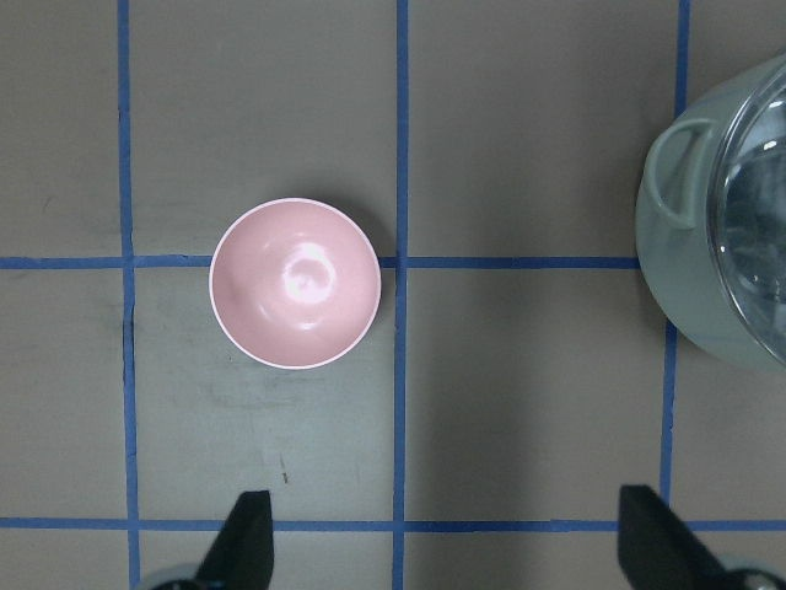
<question>I need to know whether the bowl located at (x=296, y=283) is less than 53 centimeters from the hand's fingertips.
Options: No | Yes</question>
<answer>Yes</answer>
